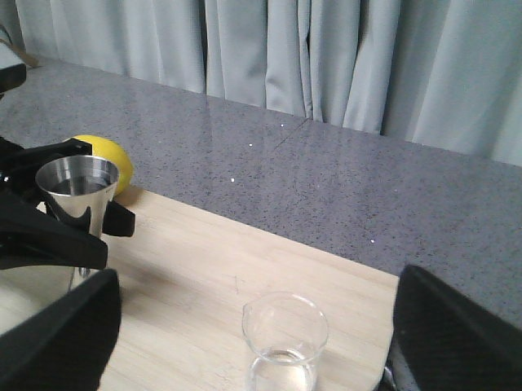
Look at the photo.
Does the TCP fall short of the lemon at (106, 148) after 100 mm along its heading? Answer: yep
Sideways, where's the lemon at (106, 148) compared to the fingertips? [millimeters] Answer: 149 mm to the left
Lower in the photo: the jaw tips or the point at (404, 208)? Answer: the jaw tips
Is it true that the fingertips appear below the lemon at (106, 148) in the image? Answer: yep
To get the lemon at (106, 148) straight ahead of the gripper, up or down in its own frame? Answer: down
